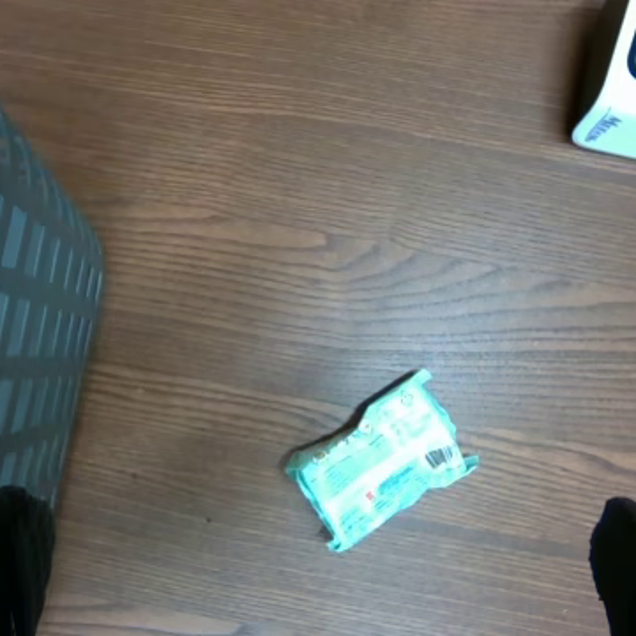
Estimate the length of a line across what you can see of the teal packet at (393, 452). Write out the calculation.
True size ~ 10.9 cm
Opposite edges: (311, 505), (447, 419)
Size in the image = sqrt((447 - 311)**2 + (505 - 419)**2) = 161 px
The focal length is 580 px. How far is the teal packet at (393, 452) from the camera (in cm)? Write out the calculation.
Distance = focal length * true size / size in the image = 580 * 10.9 / 161 = 39.3 cm
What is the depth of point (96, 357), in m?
0.41
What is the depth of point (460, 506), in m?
0.41
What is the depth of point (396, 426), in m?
0.39
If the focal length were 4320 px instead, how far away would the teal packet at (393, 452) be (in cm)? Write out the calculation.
Distance = focal length * true size / size in the image = 4320 * 10.9 / 161 = 292.5 cm
